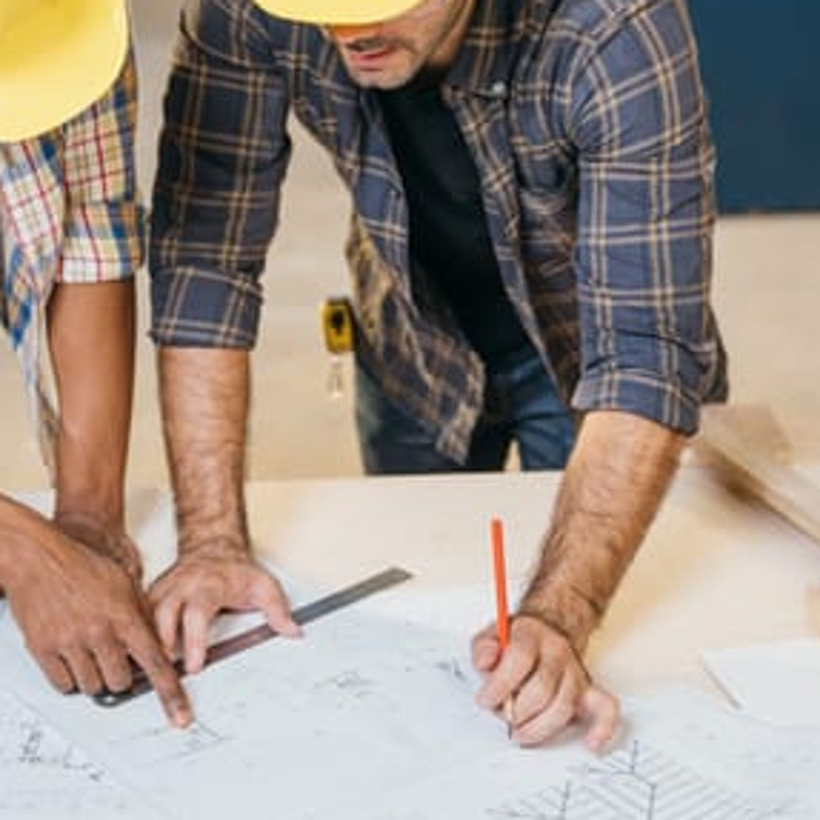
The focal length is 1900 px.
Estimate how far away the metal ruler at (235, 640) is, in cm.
183.0
